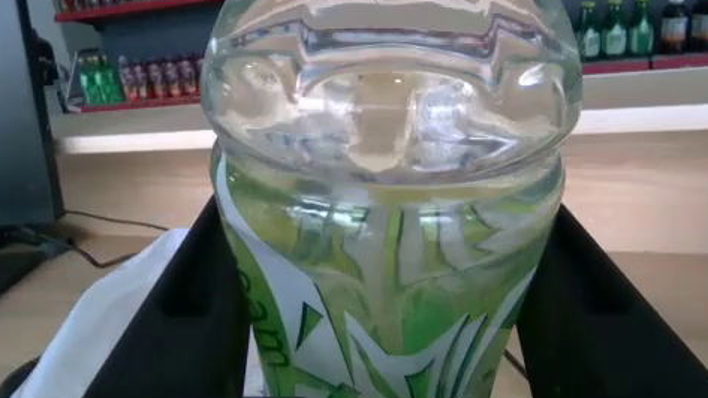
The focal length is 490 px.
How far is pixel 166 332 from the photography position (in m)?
0.077

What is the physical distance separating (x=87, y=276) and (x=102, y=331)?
29.4 cm

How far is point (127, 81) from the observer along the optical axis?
6.475 ft

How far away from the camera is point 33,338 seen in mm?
496

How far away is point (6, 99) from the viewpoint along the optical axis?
1.592ft

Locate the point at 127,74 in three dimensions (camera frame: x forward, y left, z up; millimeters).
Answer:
(1964, 920, 509)

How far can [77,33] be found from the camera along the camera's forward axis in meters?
2.056

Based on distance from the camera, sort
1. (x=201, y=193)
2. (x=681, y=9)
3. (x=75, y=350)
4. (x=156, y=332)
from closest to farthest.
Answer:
(x=156, y=332)
(x=75, y=350)
(x=201, y=193)
(x=681, y=9)

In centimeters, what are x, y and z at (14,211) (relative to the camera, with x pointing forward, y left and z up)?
(50.8, 35.8, -1.3)

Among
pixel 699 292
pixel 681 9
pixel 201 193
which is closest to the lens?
pixel 699 292

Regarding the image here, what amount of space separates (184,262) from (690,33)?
61.66 inches

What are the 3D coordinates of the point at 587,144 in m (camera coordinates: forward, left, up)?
(0.479, -0.224, 0.053)

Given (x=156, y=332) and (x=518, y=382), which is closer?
(x=156, y=332)

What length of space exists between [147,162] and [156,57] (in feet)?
5.374

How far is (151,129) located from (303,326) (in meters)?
0.478

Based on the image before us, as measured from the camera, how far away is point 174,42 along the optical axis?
2.034 meters

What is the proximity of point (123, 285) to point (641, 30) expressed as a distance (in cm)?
149.1

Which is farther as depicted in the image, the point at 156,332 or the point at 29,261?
the point at 29,261

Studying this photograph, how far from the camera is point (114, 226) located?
2.239 ft

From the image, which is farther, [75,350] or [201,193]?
[201,193]

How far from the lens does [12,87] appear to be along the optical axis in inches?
19.00

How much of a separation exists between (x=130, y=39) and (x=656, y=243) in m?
2.127

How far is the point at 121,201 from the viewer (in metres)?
0.670
